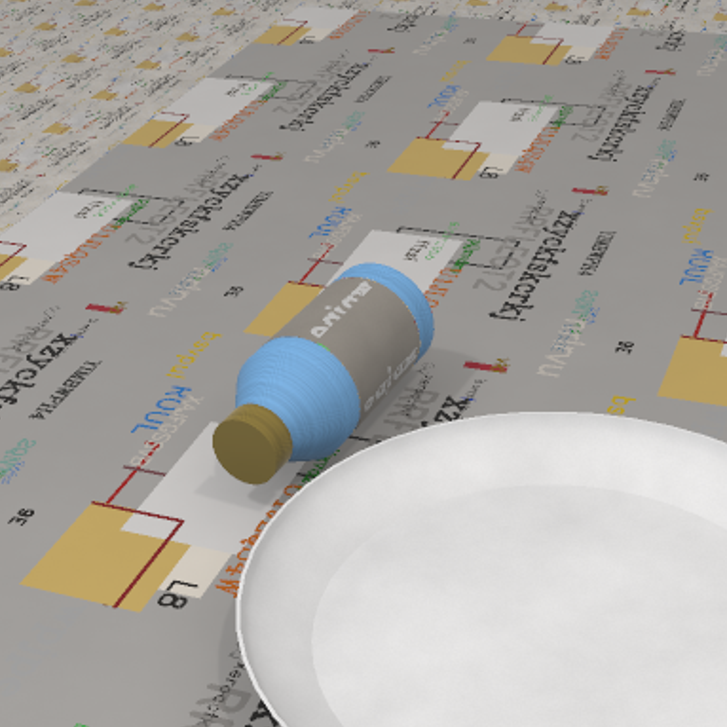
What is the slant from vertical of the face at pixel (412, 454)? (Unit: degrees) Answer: 47
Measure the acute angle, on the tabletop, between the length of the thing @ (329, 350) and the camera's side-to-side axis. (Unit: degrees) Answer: 63
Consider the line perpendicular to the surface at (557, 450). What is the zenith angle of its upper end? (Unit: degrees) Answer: 34
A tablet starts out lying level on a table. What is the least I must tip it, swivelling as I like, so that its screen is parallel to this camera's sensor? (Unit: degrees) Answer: 59
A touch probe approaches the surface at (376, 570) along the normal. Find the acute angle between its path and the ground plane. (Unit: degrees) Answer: 90
